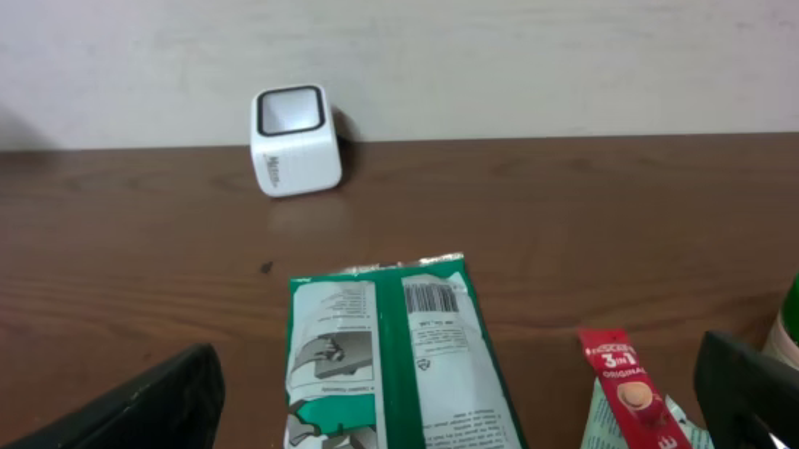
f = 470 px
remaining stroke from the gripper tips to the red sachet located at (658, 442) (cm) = 8.2
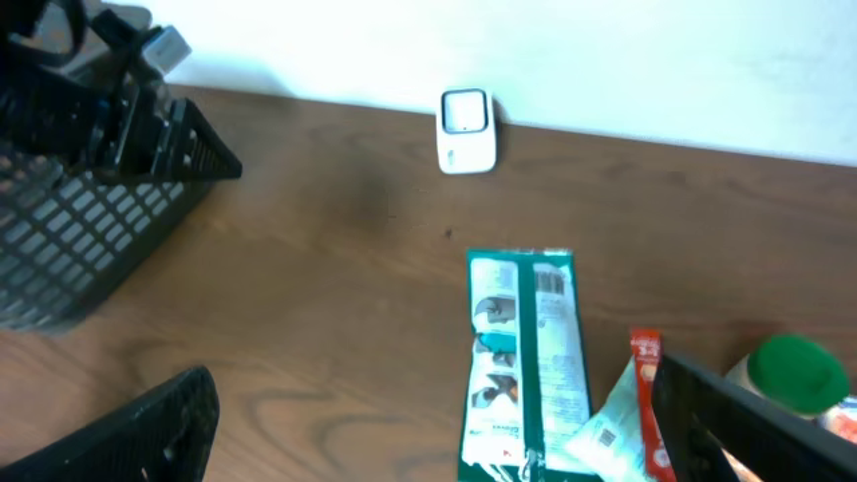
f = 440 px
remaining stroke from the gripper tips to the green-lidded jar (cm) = 22.4
